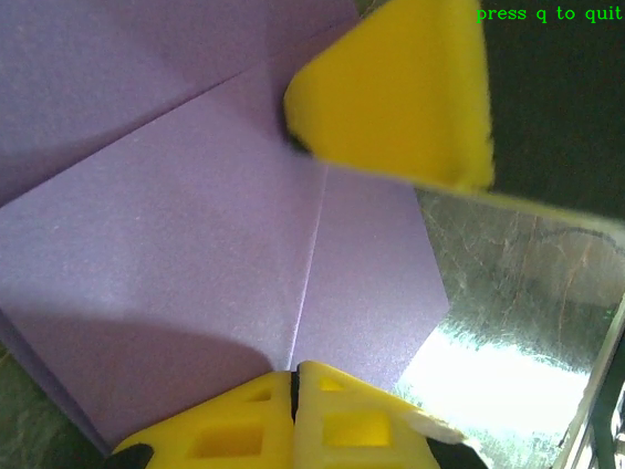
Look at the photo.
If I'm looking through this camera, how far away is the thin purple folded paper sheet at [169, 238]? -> Around 72 mm
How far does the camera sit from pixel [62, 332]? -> Around 62 mm
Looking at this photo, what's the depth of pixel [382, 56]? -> Around 69 mm
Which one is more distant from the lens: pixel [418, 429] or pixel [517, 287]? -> Pixel [517, 287]
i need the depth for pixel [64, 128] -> Around 60 mm
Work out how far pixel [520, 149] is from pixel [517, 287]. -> Around 134 mm
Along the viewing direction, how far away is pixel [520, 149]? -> Around 64 mm
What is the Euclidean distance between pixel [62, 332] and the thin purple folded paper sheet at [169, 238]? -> Around 21 mm
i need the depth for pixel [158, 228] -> Around 71 mm
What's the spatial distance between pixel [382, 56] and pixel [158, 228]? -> Around 46 mm
